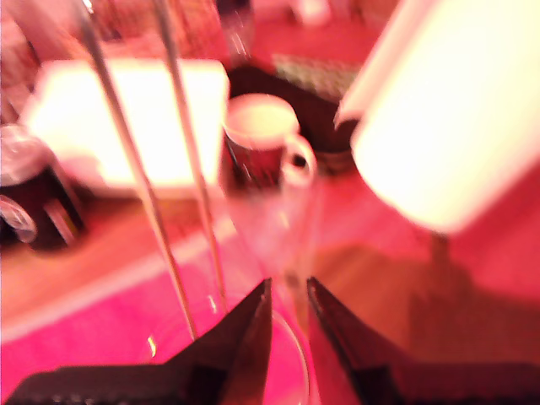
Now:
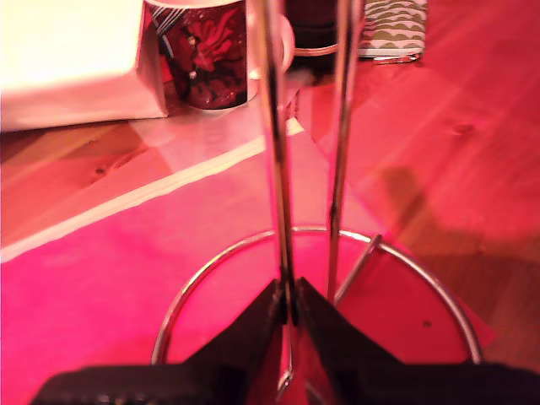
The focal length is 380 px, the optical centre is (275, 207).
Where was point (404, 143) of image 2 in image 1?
[381, 243]
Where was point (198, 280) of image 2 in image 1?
hidden
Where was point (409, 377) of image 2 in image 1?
on the gripper
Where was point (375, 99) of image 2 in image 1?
[369, 202]
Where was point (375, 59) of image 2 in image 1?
hidden
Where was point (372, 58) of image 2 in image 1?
hidden
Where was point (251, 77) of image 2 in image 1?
[286, 179]
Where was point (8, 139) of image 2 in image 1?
[124, 204]
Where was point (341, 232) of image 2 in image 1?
hidden
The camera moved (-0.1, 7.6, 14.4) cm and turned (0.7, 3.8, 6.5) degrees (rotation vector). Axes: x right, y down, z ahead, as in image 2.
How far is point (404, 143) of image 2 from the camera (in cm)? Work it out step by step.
Same point in image 1: (381, 243)
Lens distortion: small
Without the rotation = (381, 243) rotated by (-0.7, -3.8, -6.5) degrees = (358, 236)
Shift in y = 236 - 143 = 93 px
Pixels from centre = 236 - 207 = 29 px
Depth = (focal length * move down - pixels from centre * move ahead) / shift = (380 * 7.6 - 29 * 14.4) / 93 = (2888 - 417.6) / 93 = 2470.4 / 93 = 26.6 cm
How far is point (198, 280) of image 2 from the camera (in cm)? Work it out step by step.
Same point in image 1: hidden, so can't triangulate
Depth by eye ≈ 19.1 cm
